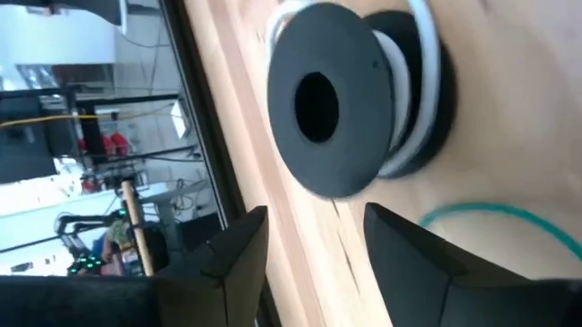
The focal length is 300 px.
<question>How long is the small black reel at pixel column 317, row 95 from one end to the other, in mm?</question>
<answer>75 mm.</answer>
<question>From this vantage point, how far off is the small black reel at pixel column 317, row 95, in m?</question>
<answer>Close to 0.113 m.</answer>
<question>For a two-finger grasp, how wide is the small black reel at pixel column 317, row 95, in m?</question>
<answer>0.053 m wide.</answer>
